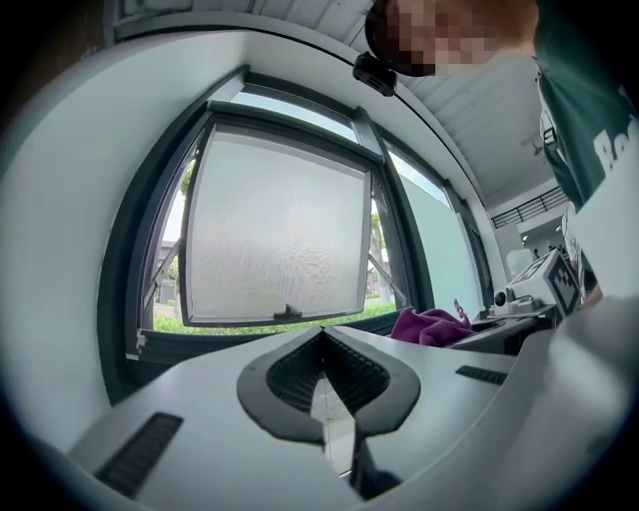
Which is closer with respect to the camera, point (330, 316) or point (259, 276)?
point (259, 276)

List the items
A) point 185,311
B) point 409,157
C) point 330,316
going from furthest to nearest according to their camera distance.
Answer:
point 409,157 → point 330,316 → point 185,311

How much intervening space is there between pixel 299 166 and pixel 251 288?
544 millimetres

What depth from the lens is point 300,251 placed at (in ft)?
1.945

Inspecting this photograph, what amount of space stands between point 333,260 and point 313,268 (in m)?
0.105

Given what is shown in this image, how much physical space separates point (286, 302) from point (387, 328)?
1.222ft

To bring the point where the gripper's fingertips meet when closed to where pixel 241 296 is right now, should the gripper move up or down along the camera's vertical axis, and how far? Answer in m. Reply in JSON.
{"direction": "down", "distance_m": 0.098}

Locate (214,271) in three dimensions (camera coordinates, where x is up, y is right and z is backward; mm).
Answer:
(-62, -364, -450)

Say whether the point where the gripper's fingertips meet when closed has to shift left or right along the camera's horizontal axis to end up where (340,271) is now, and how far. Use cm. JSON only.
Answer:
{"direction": "right", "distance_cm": 8.2}

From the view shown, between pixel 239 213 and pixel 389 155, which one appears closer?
pixel 239 213

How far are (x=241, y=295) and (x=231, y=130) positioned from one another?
64.3 cm

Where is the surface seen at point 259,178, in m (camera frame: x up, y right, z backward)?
(0.298, -0.243, -0.531)

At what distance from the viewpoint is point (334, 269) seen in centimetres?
65.7

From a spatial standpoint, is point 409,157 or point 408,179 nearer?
point 408,179

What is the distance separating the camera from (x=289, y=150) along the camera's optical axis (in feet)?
1.888

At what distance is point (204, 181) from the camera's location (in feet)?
1.440

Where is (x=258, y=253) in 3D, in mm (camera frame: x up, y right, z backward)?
(4, -227, -521)

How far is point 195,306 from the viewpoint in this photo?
413 mm

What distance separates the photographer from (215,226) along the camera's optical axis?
1.501ft

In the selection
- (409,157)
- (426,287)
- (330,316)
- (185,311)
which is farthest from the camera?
(409,157)

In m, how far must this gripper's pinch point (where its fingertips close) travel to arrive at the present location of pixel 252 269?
0.472

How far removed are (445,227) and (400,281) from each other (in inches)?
42.44

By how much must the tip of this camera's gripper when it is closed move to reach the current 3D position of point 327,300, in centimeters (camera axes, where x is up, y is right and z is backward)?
(-15.1, 2.2, -52.6)

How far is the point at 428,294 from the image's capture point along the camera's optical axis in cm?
50.9

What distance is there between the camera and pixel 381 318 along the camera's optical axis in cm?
42.0

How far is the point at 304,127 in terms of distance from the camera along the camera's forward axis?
0.497 meters

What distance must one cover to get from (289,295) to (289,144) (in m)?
0.636
